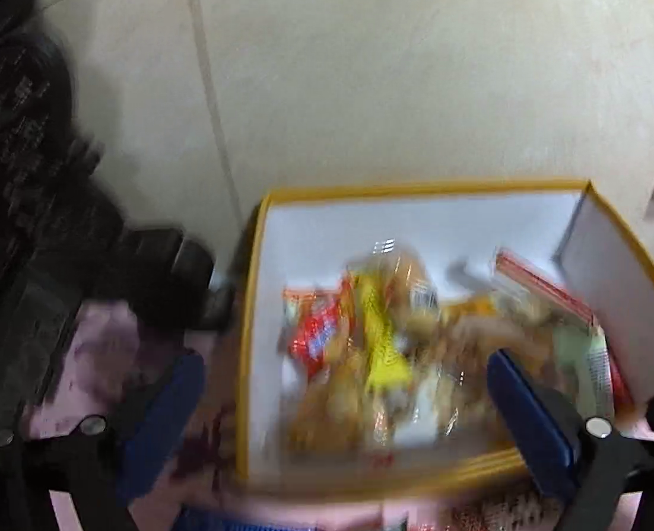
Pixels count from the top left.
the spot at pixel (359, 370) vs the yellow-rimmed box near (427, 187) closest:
the spot at pixel (359, 370)
